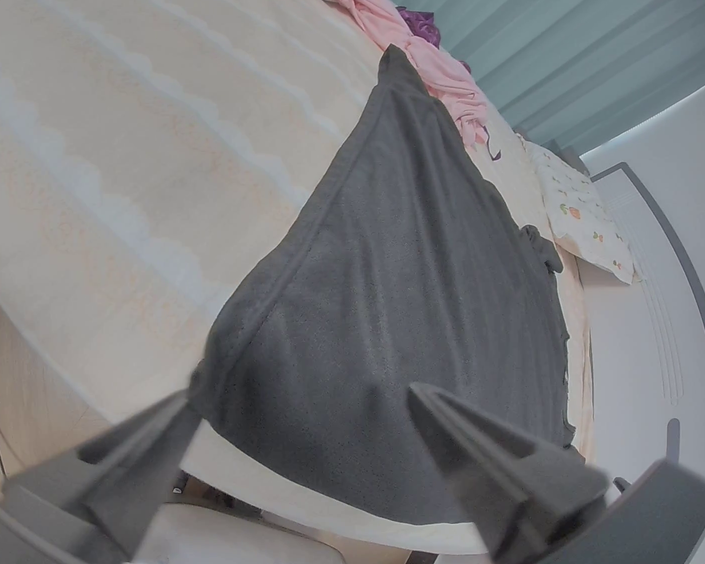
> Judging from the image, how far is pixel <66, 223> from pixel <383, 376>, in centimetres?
about 16.2 centimetres
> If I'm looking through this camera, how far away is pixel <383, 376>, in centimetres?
about 13.4 centimetres
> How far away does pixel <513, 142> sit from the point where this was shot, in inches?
about 32.9 inches
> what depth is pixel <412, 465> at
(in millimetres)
about 138 millimetres
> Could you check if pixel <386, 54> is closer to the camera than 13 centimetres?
no
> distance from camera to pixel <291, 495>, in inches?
about 4.0 inches
